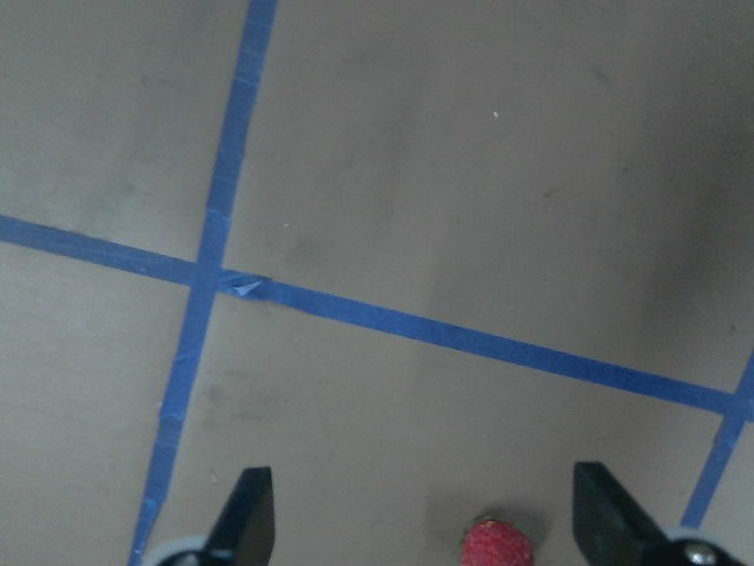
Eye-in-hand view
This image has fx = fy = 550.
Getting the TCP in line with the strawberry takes 34 mm right and 54 mm down.
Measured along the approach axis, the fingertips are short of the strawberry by 58 mm.
